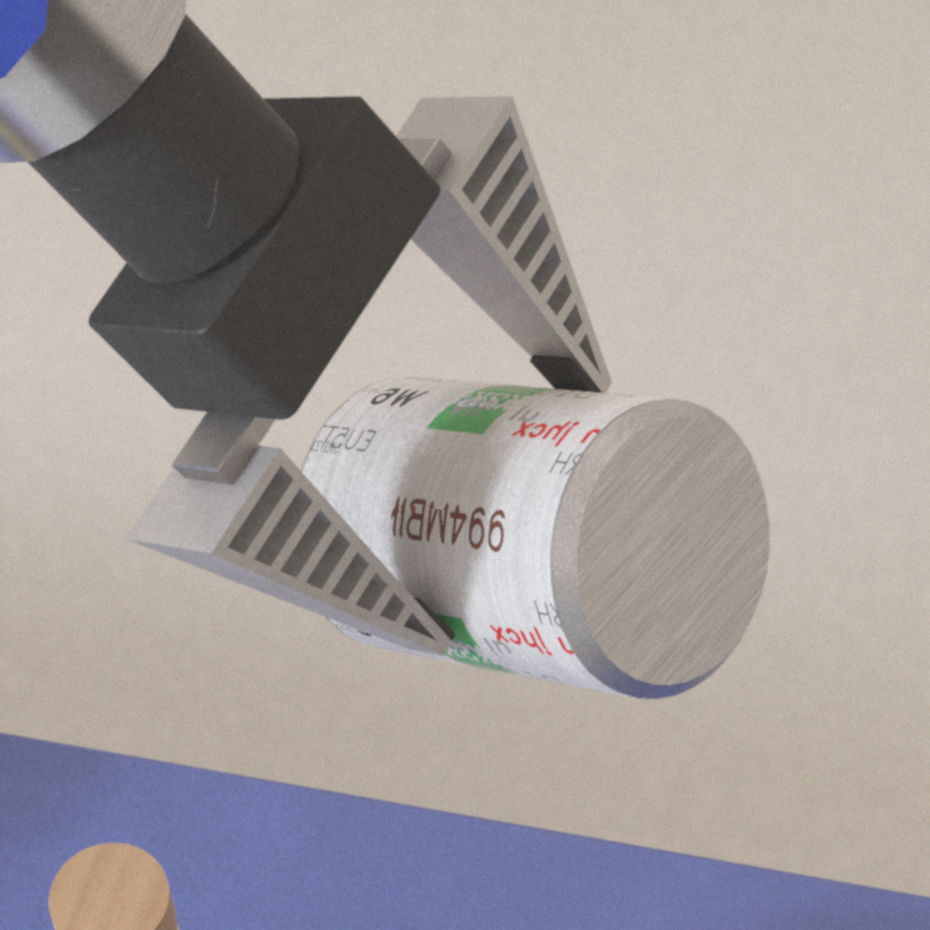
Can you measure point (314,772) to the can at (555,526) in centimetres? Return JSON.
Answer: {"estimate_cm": 135.2}
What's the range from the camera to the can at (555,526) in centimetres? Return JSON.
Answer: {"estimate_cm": 73.1}
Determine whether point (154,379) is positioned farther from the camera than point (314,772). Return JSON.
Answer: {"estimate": false}
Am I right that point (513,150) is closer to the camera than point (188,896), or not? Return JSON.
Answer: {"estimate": true}
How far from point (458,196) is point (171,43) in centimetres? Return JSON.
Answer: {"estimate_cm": 9.6}
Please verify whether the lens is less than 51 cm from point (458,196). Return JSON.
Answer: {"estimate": false}
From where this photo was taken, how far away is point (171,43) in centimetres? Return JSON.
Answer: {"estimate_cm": 68.2}
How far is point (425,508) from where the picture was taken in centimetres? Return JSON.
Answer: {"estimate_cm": 76.7}
